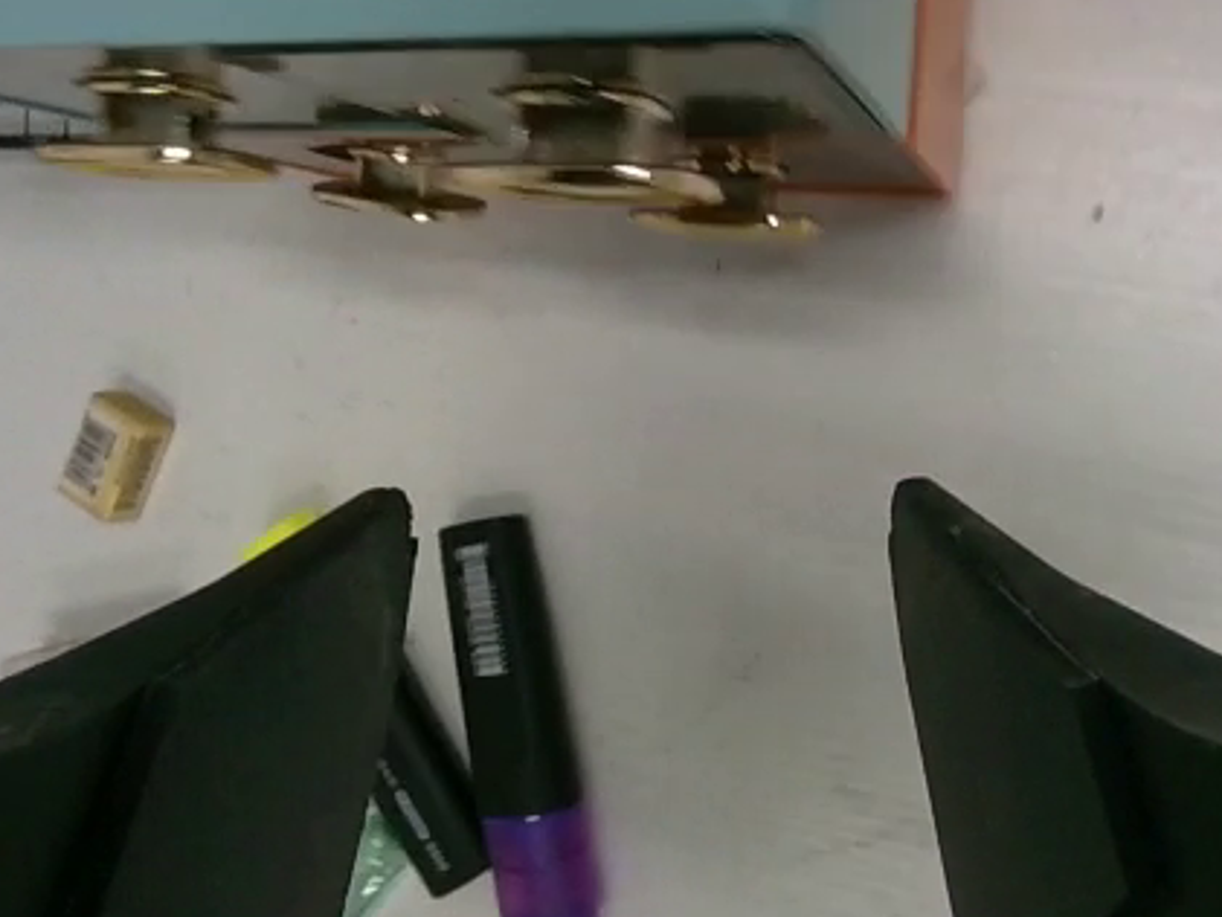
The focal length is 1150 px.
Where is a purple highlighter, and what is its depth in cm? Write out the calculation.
Position in the image: (526, 773)
Opposite edges: (468, 741), (568, 722)
Size in pixels = √((568 − 468)² + (741 − 722)²) = 102 px
Actual size ≈ 2.6 cm
Distance = focal length × actual size ÷ size in pixels = 1150 × 2.6 ÷ 102 = 29.3 cm
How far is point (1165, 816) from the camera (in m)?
0.063
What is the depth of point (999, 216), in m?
0.259
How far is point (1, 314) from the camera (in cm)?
35.9
